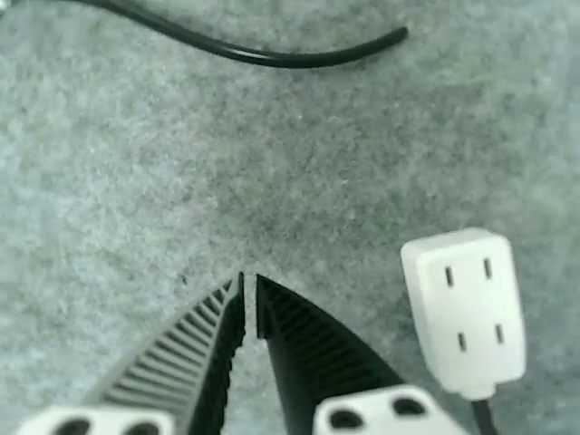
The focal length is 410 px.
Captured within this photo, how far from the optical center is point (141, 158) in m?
0.136

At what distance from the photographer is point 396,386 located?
82mm

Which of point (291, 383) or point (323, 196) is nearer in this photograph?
point (291, 383)

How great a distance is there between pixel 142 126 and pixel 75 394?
0.357ft

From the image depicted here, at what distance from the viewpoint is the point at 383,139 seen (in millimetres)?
132

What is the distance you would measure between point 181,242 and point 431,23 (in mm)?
106

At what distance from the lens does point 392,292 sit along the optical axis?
0.147 m

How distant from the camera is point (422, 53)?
12.4 cm

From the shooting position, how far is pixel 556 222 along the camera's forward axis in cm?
13.8

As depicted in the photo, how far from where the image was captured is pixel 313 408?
0.080 meters

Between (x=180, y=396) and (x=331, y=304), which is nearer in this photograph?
(x=180, y=396)

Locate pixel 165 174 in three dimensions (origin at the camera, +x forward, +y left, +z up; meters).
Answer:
(0.137, 0.038, 0.013)

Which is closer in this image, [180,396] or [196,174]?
[180,396]

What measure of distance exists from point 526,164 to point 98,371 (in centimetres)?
16.8

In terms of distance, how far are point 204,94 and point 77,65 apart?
41 mm

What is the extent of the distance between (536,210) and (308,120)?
3.20 inches

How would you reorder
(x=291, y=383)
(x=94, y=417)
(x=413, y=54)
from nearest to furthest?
(x=94, y=417)
(x=291, y=383)
(x=413, y=54)

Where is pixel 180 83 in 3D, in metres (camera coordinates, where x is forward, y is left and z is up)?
(0.130, 0.031, 0.041)

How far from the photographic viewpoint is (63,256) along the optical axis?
0.147m

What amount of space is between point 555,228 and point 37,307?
7.26 inches

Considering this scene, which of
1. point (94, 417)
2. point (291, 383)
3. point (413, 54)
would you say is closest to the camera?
point (94, 417)

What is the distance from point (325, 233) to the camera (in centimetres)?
14.2

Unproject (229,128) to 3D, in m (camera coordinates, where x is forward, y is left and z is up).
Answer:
(0.132, 0.016, 0.028)
